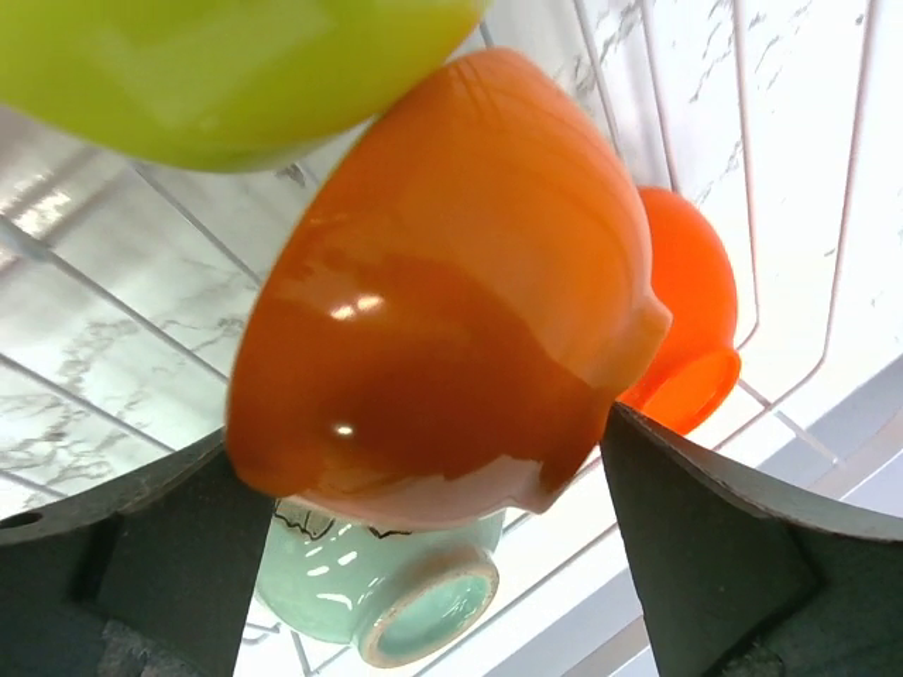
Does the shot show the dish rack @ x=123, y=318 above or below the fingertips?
The dish rack @ x=123, y=318 appears above the fingertips in the shot.
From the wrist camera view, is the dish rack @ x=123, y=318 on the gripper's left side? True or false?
true
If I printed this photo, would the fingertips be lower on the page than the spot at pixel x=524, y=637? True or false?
False.
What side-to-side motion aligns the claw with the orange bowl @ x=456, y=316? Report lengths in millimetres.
For the orange bowl @ x=456, y=316: 3 mm right.
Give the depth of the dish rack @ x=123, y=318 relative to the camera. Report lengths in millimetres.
170 mm, roughly.
